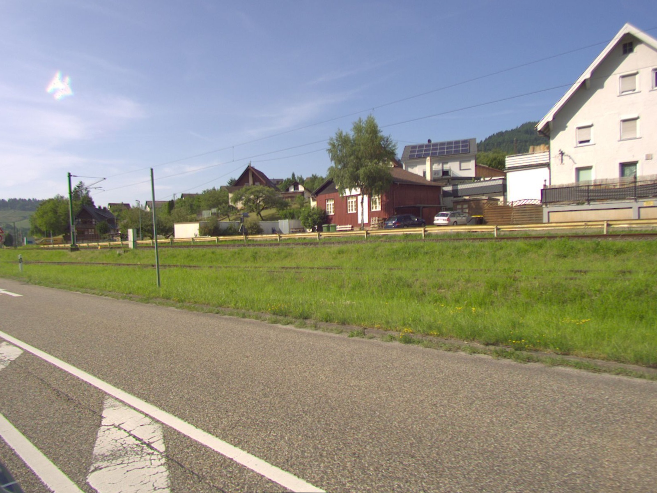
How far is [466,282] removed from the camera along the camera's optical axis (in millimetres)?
9301

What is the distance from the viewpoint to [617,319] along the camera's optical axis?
6.72 meters

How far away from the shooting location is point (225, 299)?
32.2ft

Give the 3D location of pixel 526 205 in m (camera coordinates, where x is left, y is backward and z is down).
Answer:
(-14.26, -30.72, -2.90)

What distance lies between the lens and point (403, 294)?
9.29m

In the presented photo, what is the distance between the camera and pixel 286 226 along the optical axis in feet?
200

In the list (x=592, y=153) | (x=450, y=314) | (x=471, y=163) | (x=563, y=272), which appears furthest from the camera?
(x=471, y=163)

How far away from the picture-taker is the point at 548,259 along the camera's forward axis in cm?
1289

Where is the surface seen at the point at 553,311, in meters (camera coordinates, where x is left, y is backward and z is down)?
(-3.96, -7.54, 1.11)

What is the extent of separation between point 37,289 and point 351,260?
13061 millimetres

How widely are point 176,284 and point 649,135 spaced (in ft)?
94.0

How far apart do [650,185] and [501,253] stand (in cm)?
1579

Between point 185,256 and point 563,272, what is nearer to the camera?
point 563,272

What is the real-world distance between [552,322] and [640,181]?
22.8 meters

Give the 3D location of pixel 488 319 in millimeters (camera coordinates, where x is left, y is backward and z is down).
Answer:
(-2456, -6517, 1085)

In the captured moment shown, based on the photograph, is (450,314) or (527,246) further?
(527,246)

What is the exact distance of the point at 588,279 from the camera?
9.65 meters

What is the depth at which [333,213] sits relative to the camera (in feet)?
164

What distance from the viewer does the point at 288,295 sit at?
412 inches

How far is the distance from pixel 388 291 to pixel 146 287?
7885 millimetres

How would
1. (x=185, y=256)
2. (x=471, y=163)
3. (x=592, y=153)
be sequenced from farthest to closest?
(x=471, y=163)
(x=592, y=153)
(x=185, y=256)

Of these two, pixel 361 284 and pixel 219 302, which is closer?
pixel 219 302

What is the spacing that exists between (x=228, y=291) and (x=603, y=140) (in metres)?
27.1
